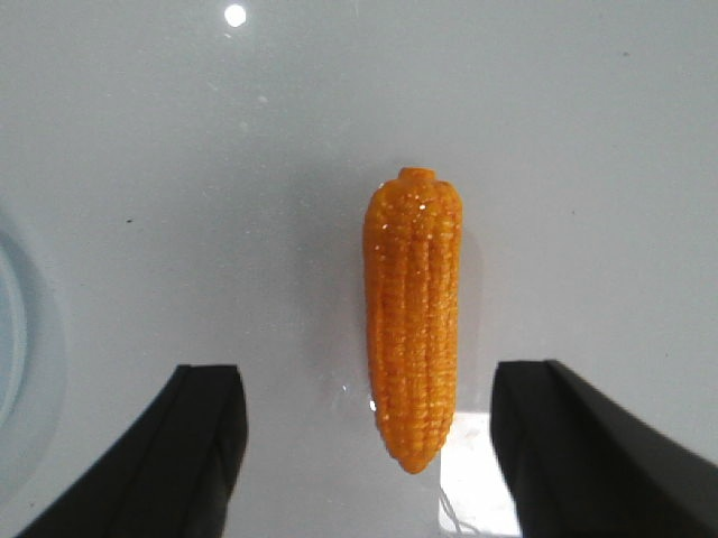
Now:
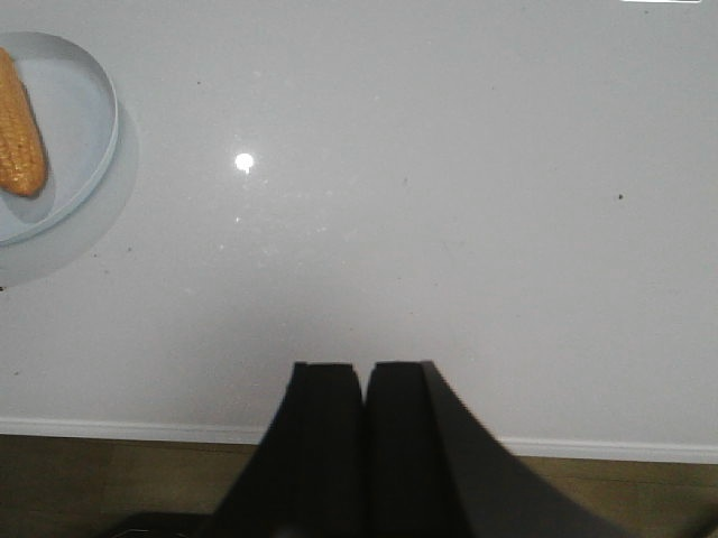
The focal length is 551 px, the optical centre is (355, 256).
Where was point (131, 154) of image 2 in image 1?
[54, 347]
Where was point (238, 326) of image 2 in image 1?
out of view
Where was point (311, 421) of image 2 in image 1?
on the gripper
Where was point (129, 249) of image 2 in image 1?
hidden
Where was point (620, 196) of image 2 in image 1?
out of view
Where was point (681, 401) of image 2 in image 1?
out of view
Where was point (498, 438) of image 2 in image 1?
out of view
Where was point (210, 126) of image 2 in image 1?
[156, 296]
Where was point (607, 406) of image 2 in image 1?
out of view
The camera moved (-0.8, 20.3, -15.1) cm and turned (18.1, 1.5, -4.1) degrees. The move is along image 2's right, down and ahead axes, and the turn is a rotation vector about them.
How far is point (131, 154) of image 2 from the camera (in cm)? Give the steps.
Same point in image 1: (54, 347)
Lens distortion: small
Corrected for the turn = (54, 347) rotated by (-18.1, -1.5, 4.1) degrees = (-12, 519)
Shift in y = 519 − 154 = 365 px
Pixels from centre = 519 − 256 = 263 px
Depth = (focal length × move down − pixels from centre × move ahead) / shift = (551 × 20.3 − 263 × (-15.1)) / 365 = (11185.3 − (-3971.3)) / 365 = 15156.6 / 365 = 41.5 cm
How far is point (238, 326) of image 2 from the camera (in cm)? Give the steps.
Same point in image 1: out of view, so can't triangulate
Estimated depth ≈ 36.5 cm
